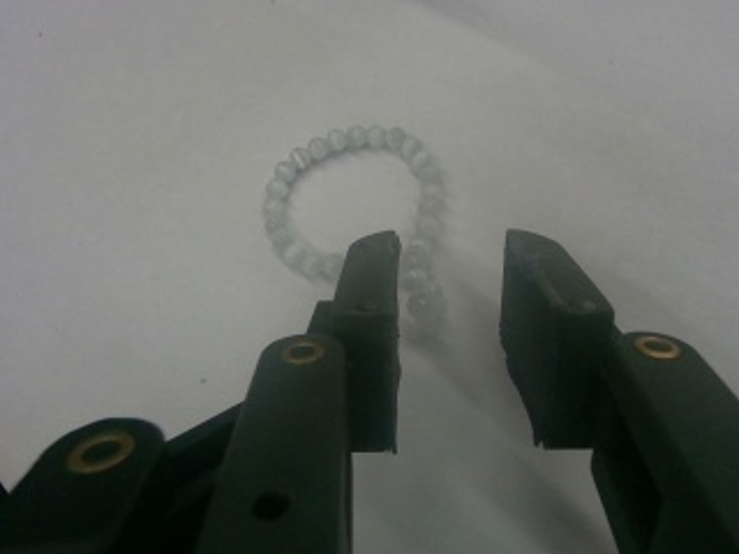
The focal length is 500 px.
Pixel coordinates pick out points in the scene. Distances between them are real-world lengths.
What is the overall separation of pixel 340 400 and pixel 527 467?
6.0 cm

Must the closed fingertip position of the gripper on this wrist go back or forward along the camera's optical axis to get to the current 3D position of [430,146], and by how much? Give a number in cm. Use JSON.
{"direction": "forward", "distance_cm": 3.1}

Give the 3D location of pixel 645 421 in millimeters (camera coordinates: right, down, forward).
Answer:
(34, 18, 59)

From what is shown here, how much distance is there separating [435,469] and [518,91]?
10.7 centimetres

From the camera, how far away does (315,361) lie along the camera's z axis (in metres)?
0.073

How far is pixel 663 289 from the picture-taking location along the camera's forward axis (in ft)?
0.371

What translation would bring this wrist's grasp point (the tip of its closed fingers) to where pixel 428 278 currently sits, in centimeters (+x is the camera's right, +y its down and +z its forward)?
(-0.4, -0.6, 1.5)

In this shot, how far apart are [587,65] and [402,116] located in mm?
57

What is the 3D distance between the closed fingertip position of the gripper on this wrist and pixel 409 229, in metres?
0.030

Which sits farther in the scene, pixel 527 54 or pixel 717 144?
pixel 527 54

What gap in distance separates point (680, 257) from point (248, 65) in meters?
0.142

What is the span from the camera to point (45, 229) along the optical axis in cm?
15.5

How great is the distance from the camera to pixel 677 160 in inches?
4.94

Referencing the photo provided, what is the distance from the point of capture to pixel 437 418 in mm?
112

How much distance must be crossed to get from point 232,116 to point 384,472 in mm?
115

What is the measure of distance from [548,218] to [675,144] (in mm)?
41

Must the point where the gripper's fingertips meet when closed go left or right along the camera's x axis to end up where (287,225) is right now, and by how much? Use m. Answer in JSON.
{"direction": "left", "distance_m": 0.041}

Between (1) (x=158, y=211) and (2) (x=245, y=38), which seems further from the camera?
(2) (x=245, y=38)

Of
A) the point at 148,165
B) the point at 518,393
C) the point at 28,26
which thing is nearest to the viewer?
the point at 518,393

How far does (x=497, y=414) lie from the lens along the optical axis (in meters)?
0.110

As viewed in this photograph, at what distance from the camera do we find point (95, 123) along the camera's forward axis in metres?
0.170

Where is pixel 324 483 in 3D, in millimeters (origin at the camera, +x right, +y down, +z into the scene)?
(-5, 22, 53)

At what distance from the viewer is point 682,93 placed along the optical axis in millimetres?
133

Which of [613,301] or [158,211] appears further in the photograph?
[158,211]

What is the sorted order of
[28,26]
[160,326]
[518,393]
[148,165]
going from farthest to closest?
[28,26]
[148,165]
[160,326]
[518,393]

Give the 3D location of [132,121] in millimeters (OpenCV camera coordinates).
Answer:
(-75, -50, 167)

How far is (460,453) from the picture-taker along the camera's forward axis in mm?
108
